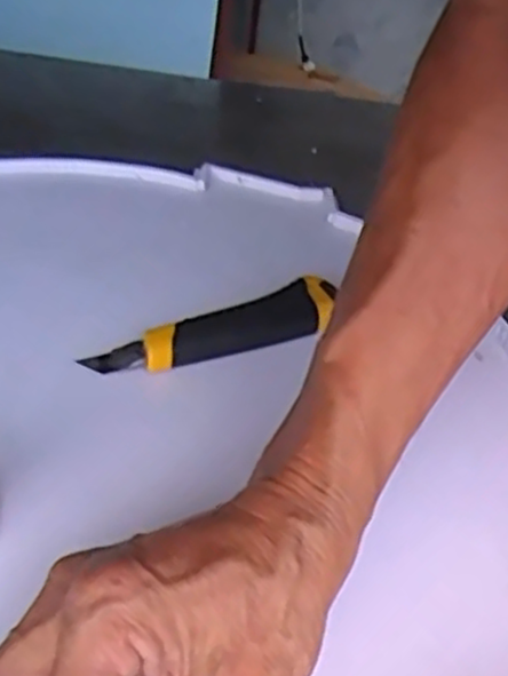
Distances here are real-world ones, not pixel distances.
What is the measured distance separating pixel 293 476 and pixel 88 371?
0.188 meters

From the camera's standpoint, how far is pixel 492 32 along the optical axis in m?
0.332

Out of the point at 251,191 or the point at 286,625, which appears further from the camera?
the point at 251,191

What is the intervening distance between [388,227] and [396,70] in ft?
6.296

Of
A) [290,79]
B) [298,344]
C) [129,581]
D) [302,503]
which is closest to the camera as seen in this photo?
[129,581]

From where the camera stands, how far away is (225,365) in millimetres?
455

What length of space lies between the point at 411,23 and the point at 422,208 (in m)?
1.938

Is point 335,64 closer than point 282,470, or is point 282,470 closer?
point 282,470

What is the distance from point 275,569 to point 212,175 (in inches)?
17.60

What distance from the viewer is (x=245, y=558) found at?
0.249m

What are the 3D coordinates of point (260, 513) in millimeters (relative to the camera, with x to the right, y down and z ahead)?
(2, 55, 265)

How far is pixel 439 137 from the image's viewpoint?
0.328 metres

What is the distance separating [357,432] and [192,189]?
1.285 ft

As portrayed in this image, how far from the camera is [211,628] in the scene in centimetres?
24.0

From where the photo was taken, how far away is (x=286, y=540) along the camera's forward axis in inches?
10.15

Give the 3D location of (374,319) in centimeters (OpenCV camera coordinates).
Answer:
(4.3, -0.6, 30.0)

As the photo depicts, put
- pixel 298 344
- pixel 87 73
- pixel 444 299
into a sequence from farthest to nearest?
pixel 87 73
pixel 298 344
pixel 444 299

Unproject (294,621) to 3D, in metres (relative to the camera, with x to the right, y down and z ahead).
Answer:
(0.012, 0.084, 0.249)

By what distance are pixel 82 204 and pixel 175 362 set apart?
23.2 centimetres

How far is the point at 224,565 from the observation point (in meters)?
0.245

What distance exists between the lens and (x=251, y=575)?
0.246 m

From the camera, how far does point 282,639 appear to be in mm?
245
